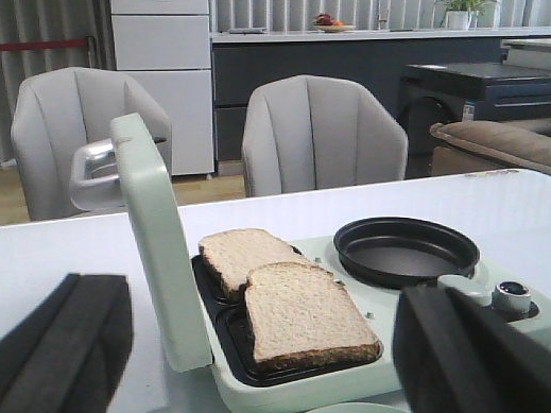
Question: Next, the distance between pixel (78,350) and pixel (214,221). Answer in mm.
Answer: Just about 799 mm.

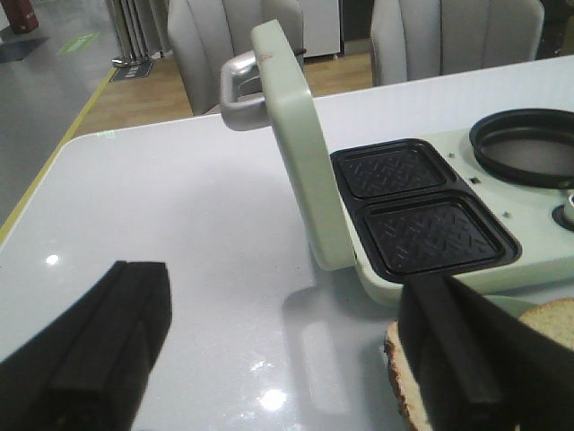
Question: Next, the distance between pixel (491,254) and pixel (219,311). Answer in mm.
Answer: Just about 272 mm.

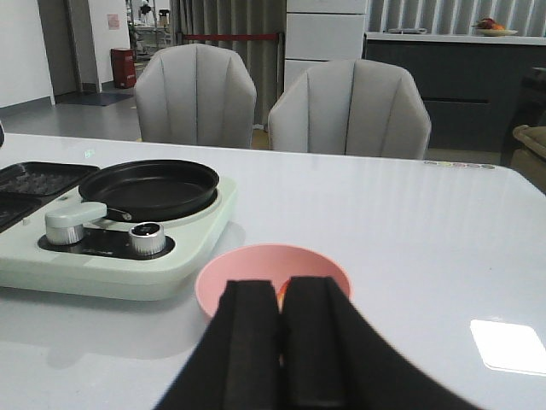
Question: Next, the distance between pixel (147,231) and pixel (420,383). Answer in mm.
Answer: Just about 357 mm.

